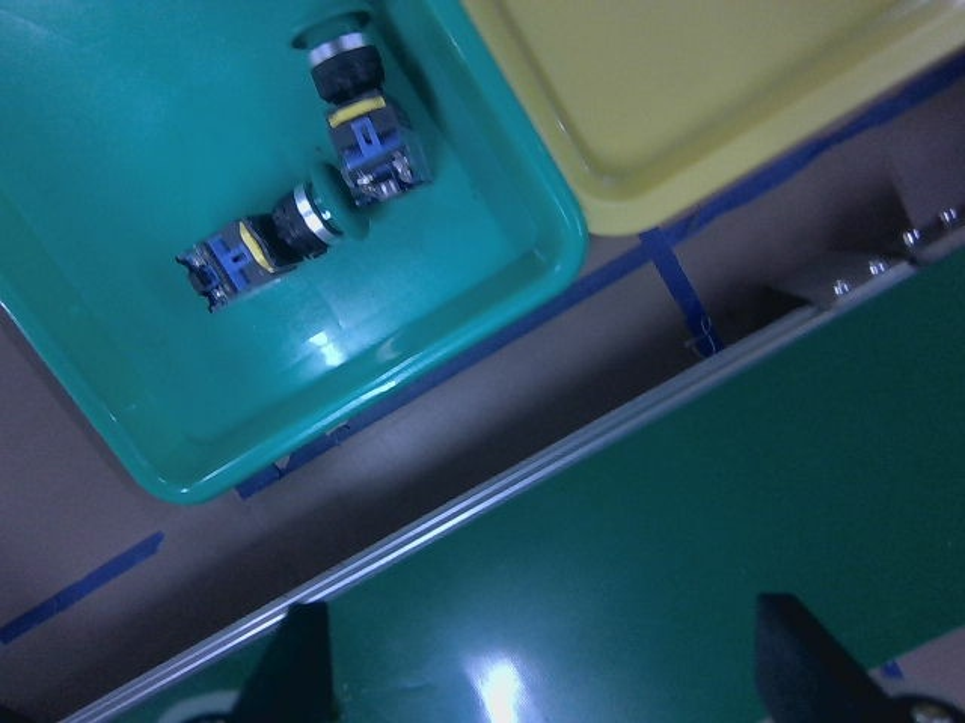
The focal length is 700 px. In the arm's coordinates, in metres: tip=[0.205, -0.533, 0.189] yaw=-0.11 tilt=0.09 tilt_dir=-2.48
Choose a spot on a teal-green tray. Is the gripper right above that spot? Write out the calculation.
Teal-green tray: pixel (159, 121)
Spot straight below the gripper: (536, 408)
Offset right in the image ≈ -0.173 m
Offset up in the image ≈ 0.142 m
Image right, in the arm's axes = (cos(yaw), sin(yaw)) = (cos(-0.11), sin(-0.11)) = (0.994, -0.110)
Image up, in the arm's axes = (-sin(yaw), cos(yaw)) = (0.110, 0.994)
Move = offset right × image right + offset up × image up = -0.173 × (0.994, -0.110) + 0.142 × (0.110, 0.994) = (-0.156, 0.160) m
New position = tip + move = (0.205, -0.533) + (-0.156, 0.160) = (0.049, -0.373) m
Distance to move = √((-0.156)² + 0.160²) = 0.223 m
Lined up (within 0.02 m)? 0.223 ≥ 0.02, so no
